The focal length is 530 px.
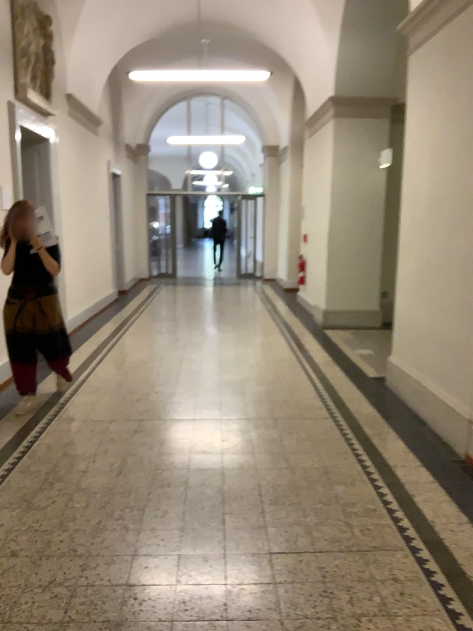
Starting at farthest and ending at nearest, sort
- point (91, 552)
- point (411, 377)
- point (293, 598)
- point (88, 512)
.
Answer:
point (411, 377)
point (88, 512)
point (91, 552)
point (293, 598)

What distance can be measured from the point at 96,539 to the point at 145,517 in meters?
0.26

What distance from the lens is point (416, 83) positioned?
409cm

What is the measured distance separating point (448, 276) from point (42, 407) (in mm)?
3104

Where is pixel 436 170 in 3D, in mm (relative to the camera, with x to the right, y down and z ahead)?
(1407, -1017, 3764)

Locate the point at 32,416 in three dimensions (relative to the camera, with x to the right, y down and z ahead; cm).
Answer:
(-150, 75, 388)

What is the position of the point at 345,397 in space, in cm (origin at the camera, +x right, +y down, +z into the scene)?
(87, 68, 433)

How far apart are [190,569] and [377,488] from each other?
1188mm

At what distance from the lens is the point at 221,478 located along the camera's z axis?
3.00m

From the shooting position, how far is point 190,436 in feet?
11.7

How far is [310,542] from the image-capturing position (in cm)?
241

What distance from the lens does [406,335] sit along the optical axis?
437 centimetres

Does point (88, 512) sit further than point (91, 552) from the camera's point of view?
Yes

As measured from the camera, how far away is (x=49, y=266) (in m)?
4.12

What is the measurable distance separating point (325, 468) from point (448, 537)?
821 mm

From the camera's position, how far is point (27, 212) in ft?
13.0

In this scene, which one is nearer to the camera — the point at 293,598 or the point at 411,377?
the point at 293,598

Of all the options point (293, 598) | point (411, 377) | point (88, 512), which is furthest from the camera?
point (411, 377)

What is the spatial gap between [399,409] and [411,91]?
247 centimetres

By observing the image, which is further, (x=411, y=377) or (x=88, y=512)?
(x=411, y=377)

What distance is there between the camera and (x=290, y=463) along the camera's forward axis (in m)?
3.19

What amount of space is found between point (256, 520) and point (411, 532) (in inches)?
28.8

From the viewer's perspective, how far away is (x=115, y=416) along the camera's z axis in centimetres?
392
